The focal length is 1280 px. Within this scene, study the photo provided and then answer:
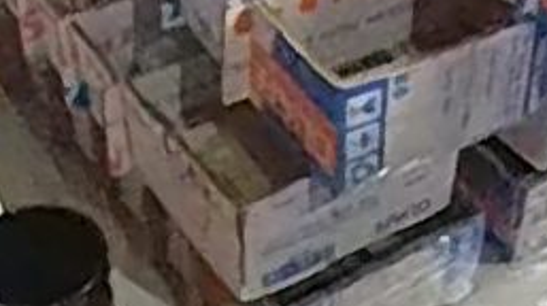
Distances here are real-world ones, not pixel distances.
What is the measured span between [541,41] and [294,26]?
0.135 metres

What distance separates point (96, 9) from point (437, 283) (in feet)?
0.905

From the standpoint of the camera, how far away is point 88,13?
2.685 feet

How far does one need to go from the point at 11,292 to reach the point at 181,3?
0.196 m

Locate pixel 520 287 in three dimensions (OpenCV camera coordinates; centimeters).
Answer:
(16.4, 9.0, 84.4)

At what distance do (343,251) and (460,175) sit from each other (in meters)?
0.085

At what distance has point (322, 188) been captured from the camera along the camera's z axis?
0.694 m

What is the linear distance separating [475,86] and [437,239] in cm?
13.3

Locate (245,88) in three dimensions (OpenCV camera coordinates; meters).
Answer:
(-0.015, -0.036, 0.716)

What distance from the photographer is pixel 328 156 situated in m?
0.659

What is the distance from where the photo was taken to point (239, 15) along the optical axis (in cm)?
69.2

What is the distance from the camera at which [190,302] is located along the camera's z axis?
0.816m

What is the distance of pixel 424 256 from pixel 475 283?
7.8 centimetres

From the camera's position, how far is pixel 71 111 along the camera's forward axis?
856 millimetres

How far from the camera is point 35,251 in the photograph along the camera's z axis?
2.447 ft

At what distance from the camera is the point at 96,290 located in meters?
0.755

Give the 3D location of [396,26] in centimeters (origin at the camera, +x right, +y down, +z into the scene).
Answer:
(7.3, -7.4, 75.5)

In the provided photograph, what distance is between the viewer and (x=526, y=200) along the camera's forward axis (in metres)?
0.819
